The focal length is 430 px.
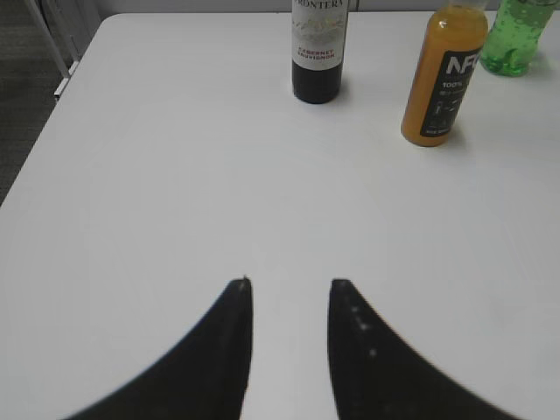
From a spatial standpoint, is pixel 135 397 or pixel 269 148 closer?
pixel 135 397

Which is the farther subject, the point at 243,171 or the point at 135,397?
the point at 243,171

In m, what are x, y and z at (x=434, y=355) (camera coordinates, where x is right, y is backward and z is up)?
(0.103, -0.293, -0.107)

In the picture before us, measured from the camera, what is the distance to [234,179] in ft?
1.33

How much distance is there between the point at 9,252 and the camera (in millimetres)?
365

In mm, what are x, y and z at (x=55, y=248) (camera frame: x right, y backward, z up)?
(-191, -365, -43)

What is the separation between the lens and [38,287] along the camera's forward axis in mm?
342

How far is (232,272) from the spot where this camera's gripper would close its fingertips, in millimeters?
227

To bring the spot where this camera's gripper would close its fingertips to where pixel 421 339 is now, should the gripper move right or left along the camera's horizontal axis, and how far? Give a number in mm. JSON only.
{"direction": "right", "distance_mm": 94}

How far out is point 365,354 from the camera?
80 mm

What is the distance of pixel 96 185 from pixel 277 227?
0.593 ft

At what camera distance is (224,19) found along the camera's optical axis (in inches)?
23.65

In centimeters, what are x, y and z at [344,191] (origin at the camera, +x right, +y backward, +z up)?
(5.6, -39.0, 0.6)

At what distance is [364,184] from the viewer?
1.292 feet

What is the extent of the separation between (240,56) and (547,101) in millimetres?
351

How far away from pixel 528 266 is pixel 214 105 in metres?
0.34

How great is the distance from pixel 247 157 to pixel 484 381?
0.889 ft

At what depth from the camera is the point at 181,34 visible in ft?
1.91

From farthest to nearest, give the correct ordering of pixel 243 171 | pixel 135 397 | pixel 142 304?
pixel 243 171
pixel 142 304
pixel 135 397

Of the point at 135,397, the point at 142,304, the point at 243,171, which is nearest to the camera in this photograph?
the point at 135,397

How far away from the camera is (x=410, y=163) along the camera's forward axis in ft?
1.34

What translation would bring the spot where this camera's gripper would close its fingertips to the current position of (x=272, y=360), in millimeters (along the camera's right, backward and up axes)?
(-9, -176, -80)

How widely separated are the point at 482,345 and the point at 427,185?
146 millimetres

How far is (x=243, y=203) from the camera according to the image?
387 millimetres

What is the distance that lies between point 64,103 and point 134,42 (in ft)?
0.45

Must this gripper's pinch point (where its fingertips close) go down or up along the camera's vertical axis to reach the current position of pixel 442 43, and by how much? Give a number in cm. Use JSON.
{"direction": "up", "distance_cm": 15.5}
